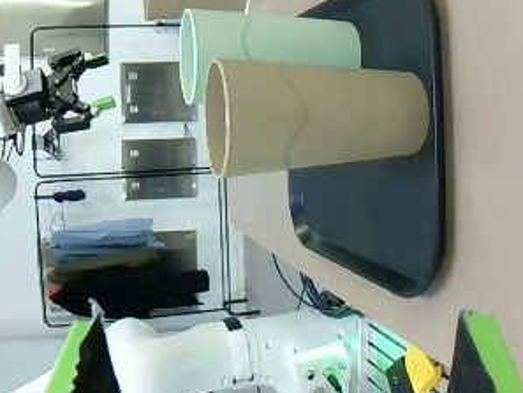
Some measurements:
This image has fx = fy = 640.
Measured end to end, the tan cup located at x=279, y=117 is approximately 0.170 metres.
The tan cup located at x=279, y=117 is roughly 0.069 metres across.
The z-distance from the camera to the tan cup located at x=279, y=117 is 0.426 metres.
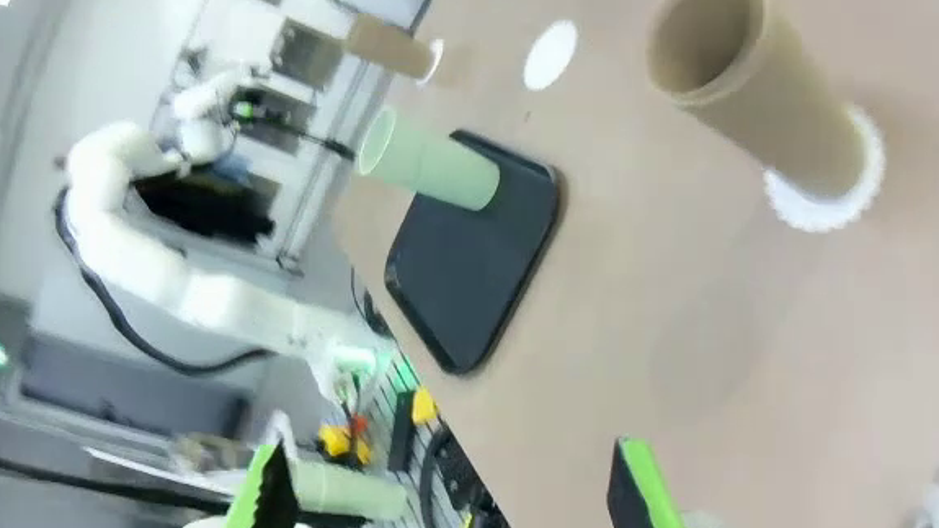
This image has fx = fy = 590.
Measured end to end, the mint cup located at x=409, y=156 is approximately 0.173 metres.
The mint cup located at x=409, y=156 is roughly 0.072 metres across.
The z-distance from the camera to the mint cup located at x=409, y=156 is 0.649 metres.
